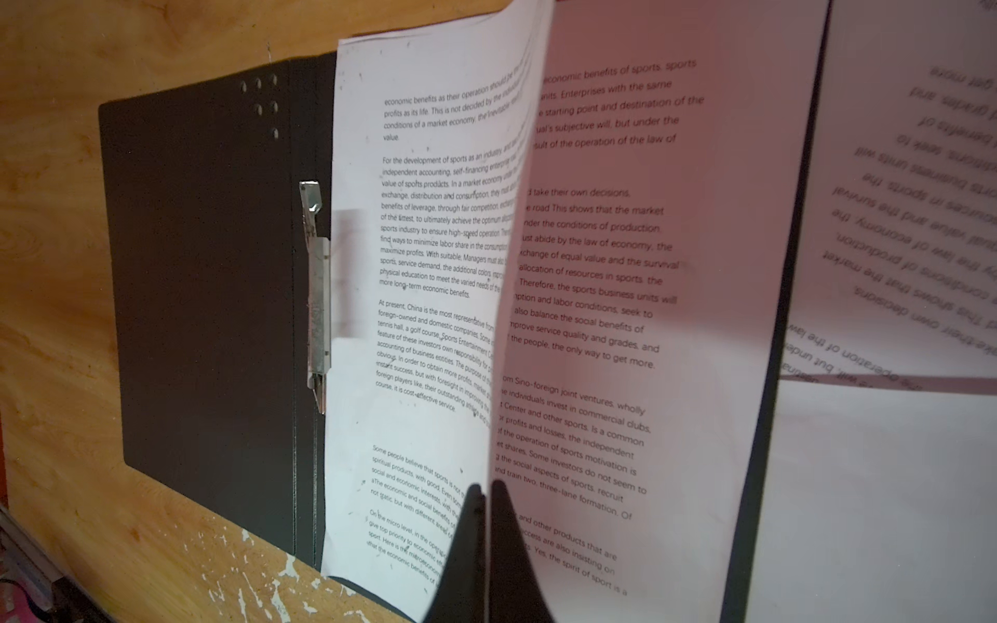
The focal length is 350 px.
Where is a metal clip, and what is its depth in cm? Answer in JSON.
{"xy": [317, 243], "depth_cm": 20.4}
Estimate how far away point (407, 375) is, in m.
0.195
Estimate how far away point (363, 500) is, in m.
0.216
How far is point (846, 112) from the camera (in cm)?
11.6
